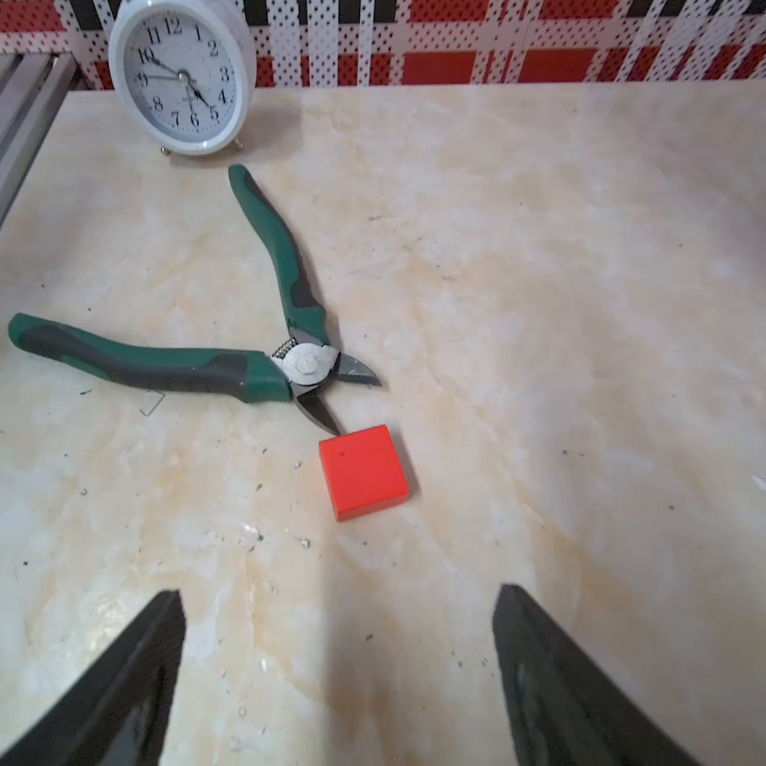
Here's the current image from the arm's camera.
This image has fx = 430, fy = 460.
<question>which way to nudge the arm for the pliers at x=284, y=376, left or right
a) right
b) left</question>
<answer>b</answer>
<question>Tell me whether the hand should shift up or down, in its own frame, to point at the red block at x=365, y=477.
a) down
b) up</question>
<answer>a</answer>
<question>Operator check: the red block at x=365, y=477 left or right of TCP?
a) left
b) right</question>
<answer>b</answer>
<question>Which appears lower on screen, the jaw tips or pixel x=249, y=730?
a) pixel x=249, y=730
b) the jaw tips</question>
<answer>a</answer>
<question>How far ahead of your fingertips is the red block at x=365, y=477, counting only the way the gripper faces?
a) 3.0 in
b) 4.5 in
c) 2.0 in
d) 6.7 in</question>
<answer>a</answer>
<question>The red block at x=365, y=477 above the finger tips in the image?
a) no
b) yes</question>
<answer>b</answer>
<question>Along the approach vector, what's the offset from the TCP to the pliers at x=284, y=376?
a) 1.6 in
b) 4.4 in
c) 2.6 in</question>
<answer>b</answer>
